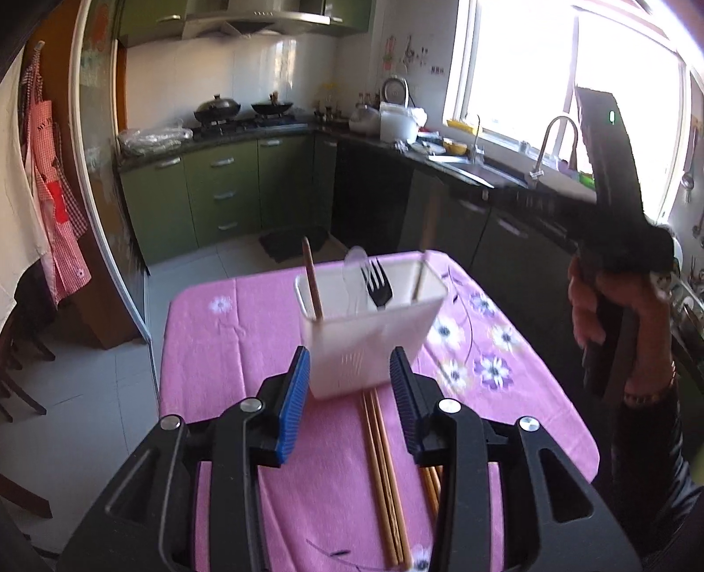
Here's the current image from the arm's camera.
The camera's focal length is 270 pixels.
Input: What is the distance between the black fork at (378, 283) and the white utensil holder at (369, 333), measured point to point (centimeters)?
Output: 5.6 centimeters.
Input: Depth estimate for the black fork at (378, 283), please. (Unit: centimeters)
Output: 27.6 centimeters.
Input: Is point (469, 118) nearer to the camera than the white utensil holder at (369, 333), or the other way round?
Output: The white utensil holder at (369, 333).
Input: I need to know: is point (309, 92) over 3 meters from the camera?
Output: No.
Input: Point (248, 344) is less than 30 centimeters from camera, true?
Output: No.
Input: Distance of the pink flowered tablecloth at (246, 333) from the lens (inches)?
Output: 15.0 inches.
